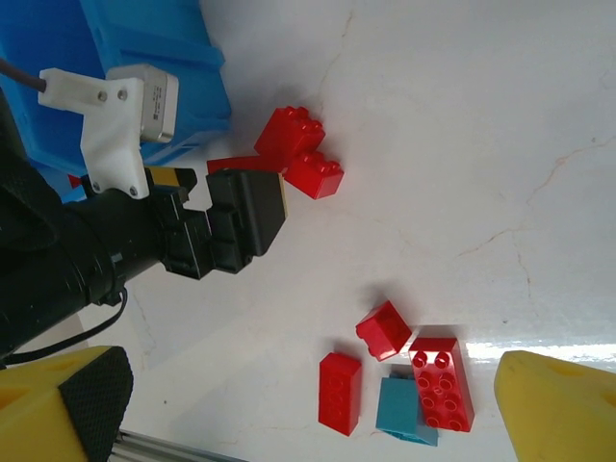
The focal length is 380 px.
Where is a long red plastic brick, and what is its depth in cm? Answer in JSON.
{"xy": [339, 370], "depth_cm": 31.6}
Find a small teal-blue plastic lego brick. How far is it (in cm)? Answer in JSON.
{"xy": [398, 416], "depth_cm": 28.1}
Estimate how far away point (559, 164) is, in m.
0.216
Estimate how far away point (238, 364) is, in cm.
42.1
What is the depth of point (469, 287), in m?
0.261
